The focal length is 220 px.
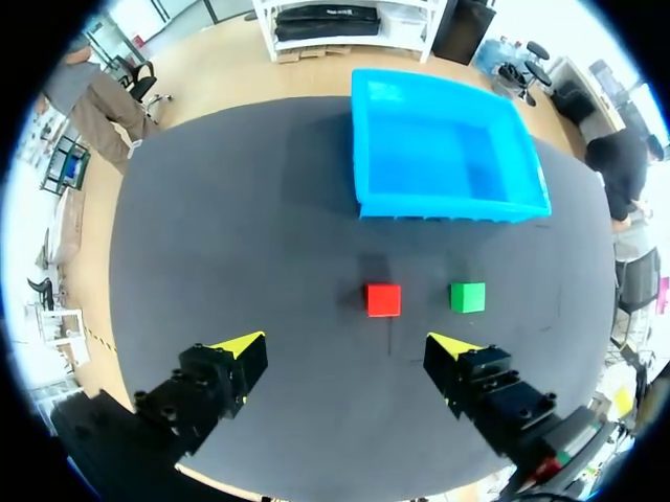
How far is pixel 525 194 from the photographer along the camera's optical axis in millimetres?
199

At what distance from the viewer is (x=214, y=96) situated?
1.06 m

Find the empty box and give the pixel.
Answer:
(440, 204)

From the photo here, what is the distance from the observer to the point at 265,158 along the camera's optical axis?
0.24 m

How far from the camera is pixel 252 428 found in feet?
0.68

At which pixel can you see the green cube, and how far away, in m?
[468,298], 0.197 m

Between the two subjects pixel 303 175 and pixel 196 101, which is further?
pixel 196 101

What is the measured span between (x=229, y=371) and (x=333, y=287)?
0.16m

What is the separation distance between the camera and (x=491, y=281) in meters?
0.23

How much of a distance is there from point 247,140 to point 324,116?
0.11 metres

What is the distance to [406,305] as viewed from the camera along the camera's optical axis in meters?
0.23

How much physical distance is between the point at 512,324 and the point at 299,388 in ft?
0.92

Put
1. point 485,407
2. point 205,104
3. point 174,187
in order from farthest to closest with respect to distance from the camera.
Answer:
point 205,104
point 174,187
point 485,407

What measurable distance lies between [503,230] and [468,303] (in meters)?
0.12

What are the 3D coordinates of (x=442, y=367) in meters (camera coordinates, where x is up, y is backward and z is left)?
(-0.045, -0.074, -0.039)

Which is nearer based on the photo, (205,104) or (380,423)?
(380,423)

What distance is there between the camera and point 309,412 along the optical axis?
0.698 ft

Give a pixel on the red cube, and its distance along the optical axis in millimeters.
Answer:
(382, 299), 198 millimeters

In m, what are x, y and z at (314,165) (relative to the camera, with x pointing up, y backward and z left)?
(0.106, -0.242, 0.036)

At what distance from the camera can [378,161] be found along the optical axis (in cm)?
23.6
